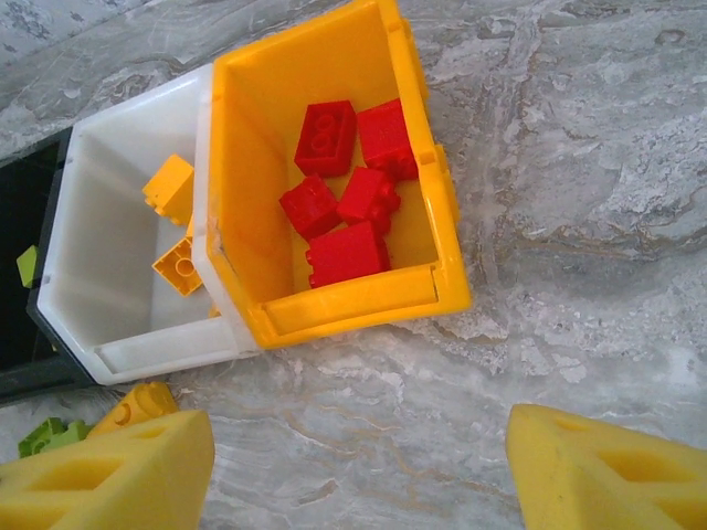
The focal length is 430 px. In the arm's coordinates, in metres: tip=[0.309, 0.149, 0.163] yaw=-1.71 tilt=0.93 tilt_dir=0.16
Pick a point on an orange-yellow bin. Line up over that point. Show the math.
Orange-yellow bin: at (355, 54)
Going straight down, the gripper lands at: (468, 445)
Gap right in the image ~ -0.032 m
Gap up in the image ~ 0.226 m
Image right, in the arm's axes = (cos(yaw), sin(yaw)) = (cos(-1.71), sin(-1.71)) = (-0.139, -0.990)
Image up, in the arm's axes = (-sin(yaw), cos(yaw)) = (0.990, -0.139)
Move = gap right * image right + gap up * image up = -0.032 * (-0.139, -0.990) + 0.226 * (0.990, -0.139) = (0.228, 0.000) m
Target = tip + move = (0.309, 0.149) + (0.228, 0.000) = (0.537, 0.149) m
Length of the move = sqrt(0.228**2 + 0.000**2) = 0.228 m
Lined up to begin with (within 0.02 m)? 0.228 >= 0.02, so no
